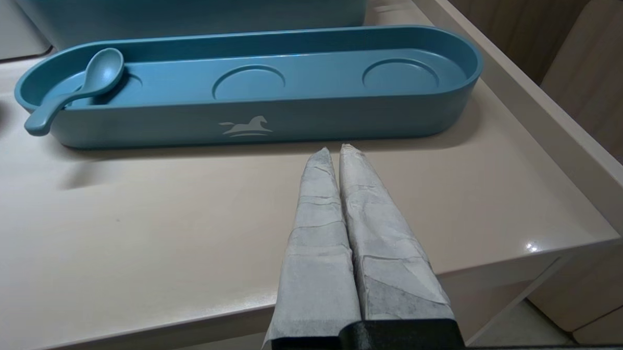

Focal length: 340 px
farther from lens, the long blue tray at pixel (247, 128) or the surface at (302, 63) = surface at (302, 63)
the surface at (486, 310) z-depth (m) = 0.404
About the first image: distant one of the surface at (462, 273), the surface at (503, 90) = surface at (503, 90)
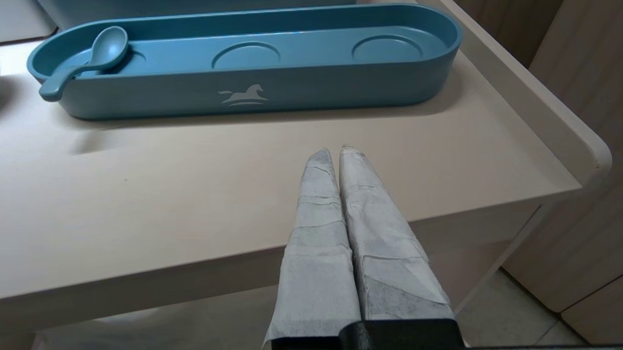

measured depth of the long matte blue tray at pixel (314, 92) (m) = 0.304
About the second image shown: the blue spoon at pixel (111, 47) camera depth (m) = 0.357
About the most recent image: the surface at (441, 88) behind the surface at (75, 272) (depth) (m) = 0.100
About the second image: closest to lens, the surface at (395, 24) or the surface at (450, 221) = surface at (450, 221)
